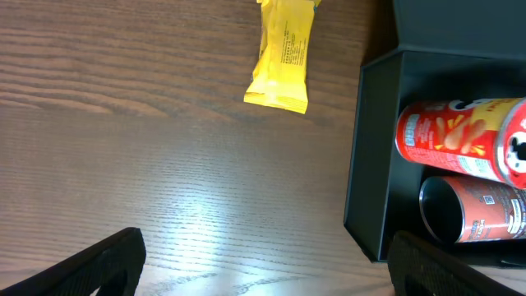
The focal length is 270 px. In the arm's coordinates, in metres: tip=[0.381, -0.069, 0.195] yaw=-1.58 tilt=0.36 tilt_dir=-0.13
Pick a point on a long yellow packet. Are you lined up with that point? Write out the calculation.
Long yellow packet: pixel (276, 90)
Spot straight below the gripper: (255, 161)
Error right in the picture ≈ 0.020 m
Error up in the picture ≈ 0.075 m
Picture right, in the arm's axes = (cos(yaw), sin(yaw)) = (cos(-1.58), sin(-1.58)) = (-0.009, -1.000)
Picture up, in the arm's axes = (-sin(yaw), cos(yaw)) = (1.000, -0.009)
Move = error right × picture right + error up × picture up = 0.020 × (-0.009, -1.000) + 0.075 × (1.000, -0.009) = (0.075, -0.021) m
Goal = tip + move = (0.381, -0.069) + (0.075, -0.021) = (0.456, -0.090) m
Length of the move = √(0.075² + (-0.021)²) = 0.078 m
Lined up (within 0.02 m)? 0.078 ≥ 0.02, so no
